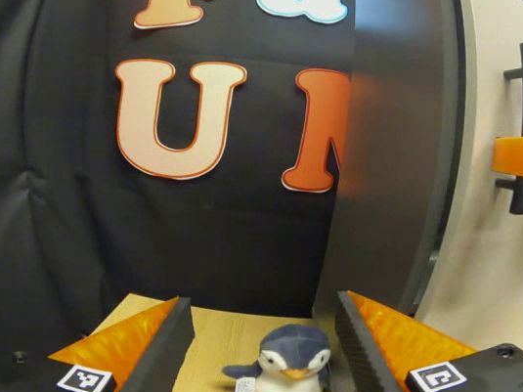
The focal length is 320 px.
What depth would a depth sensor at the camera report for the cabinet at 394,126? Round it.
13 inches.
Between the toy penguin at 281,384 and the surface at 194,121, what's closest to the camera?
The toy penguin at 281,384.
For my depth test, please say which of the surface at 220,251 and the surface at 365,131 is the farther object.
The surface at 220,251.
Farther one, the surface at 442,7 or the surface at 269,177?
The surface at 269,177.
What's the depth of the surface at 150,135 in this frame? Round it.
27 inches.
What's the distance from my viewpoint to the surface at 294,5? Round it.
25 inches.
